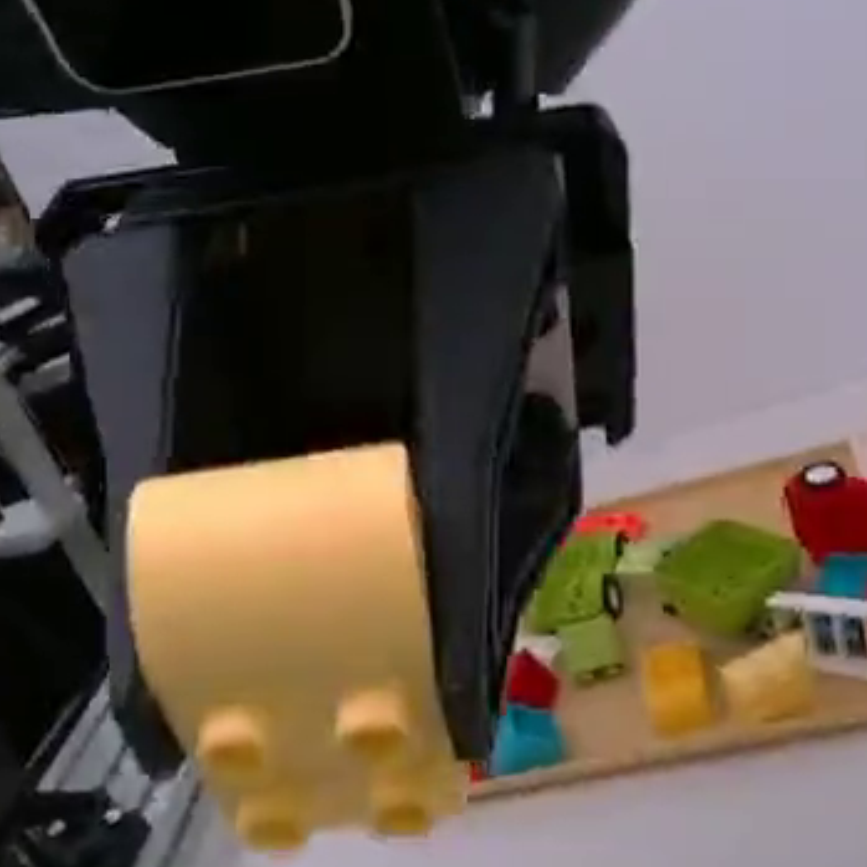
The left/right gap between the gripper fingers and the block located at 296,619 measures 0.015 m to the left.
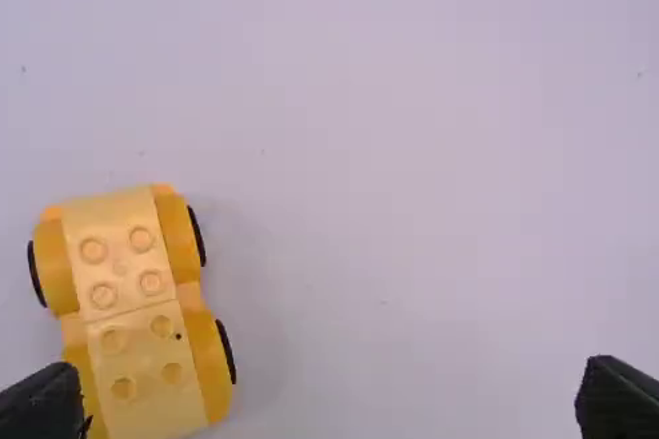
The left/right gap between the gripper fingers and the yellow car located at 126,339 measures 0.069 m to the left.
